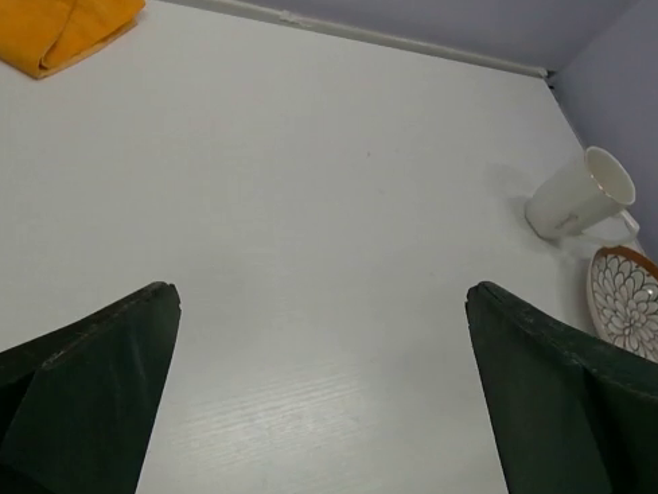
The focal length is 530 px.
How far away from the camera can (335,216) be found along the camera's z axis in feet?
1.73

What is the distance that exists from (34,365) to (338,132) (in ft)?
1.73

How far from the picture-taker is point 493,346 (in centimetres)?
12.3

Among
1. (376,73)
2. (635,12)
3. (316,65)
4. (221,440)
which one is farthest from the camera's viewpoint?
(635,12)

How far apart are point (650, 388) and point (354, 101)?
0.59m

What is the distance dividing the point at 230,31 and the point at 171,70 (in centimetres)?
10.7

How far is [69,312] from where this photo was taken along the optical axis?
14.76 inches

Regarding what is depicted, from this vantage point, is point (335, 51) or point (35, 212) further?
point (335, 51)

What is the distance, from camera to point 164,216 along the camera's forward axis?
1.455ft

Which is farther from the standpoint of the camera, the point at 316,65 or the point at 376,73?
the point at 376,73

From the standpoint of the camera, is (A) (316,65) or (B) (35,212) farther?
(A) (316,65)

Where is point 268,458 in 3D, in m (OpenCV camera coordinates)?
(-0.044, 0.154, 0.390)

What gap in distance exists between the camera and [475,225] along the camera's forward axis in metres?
0.62

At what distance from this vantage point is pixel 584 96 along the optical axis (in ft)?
2.99

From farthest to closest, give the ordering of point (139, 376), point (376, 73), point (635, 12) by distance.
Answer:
1. point (635, 12)
2. point (376, 73)
3. point (139, 376)

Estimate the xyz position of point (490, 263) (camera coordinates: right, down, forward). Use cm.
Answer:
(18.6, 1.8, 60.3)

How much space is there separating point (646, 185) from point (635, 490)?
903 mm

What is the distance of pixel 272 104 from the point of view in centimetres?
56.5

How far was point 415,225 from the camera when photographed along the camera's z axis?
57.4cm

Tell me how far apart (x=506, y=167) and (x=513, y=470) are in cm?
65.5

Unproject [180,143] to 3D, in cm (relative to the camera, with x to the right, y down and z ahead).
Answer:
(-13.7, -9.6, 48.6)

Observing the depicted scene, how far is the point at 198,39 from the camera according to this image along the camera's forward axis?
563 millimetres

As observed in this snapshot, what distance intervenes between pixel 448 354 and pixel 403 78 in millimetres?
384
